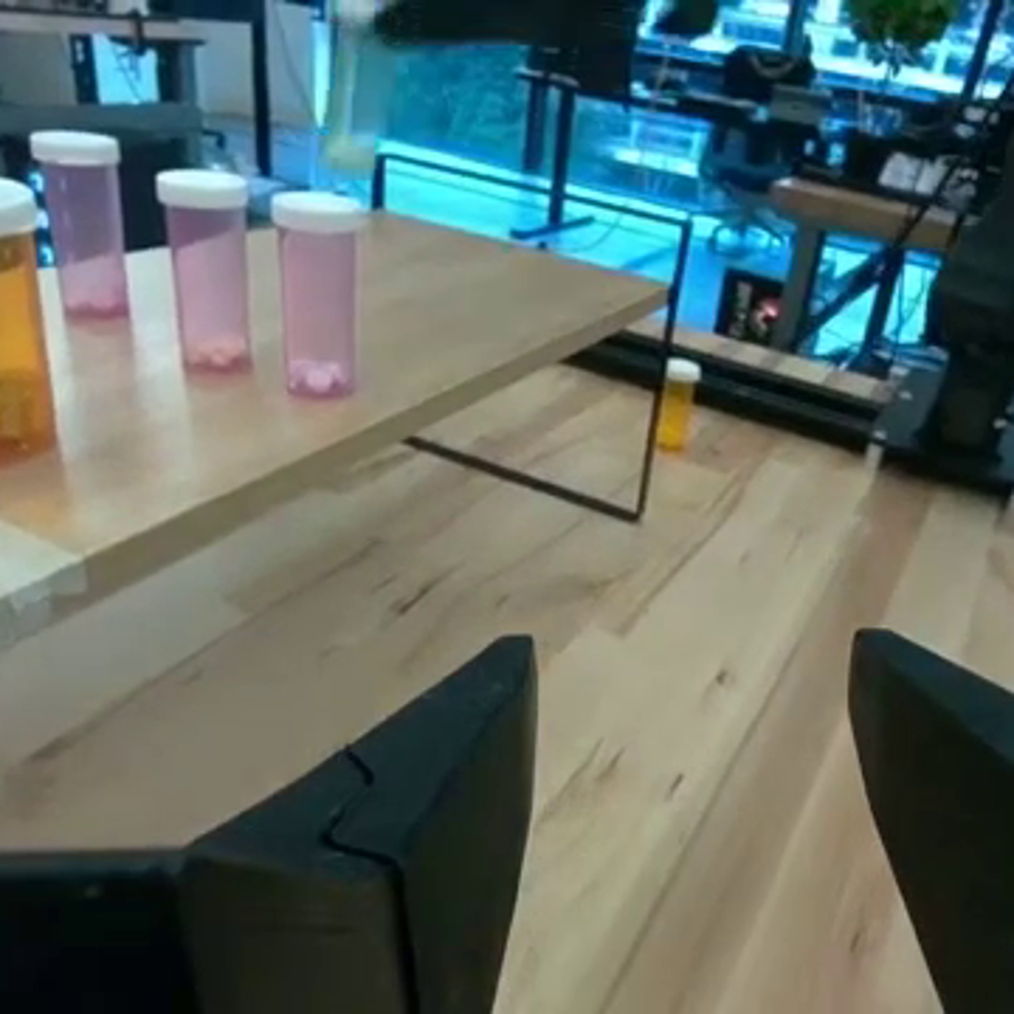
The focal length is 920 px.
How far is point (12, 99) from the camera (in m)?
3.17
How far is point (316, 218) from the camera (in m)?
0.28
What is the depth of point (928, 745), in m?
0.09
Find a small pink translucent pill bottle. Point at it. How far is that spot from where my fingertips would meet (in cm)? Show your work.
Where the fingertips would meet: at (694, 675), depth ≈ 11.0 cm
Small pink translucent pill bottle: at (322, 221), depth ≈ 27.7 cm
Ahead = object depth − fingertip depth = 27.7 − 11.0 = 16.7 cm
Right of the fingertips ≈ -9.7 cm
Down from the fingertips ≈ -10.9 cm
Total distance = √(ahead² + right² + down²) = √(16.7² + (-9.7)² + (-10.9)²) = 22.2 cm
